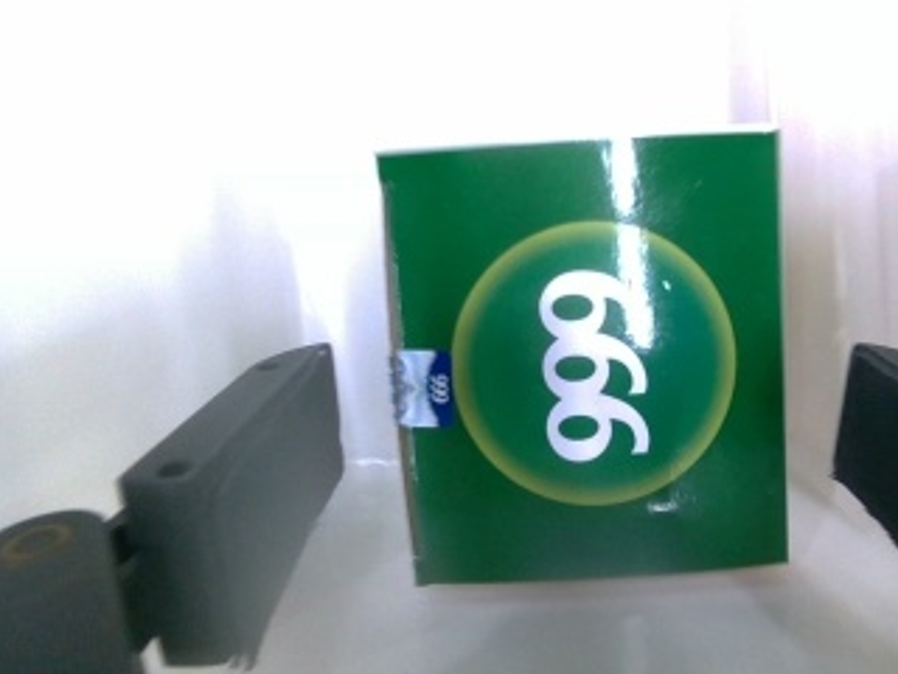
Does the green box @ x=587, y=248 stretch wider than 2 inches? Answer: yes
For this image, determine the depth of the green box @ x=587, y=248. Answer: roughly 116 millimetres
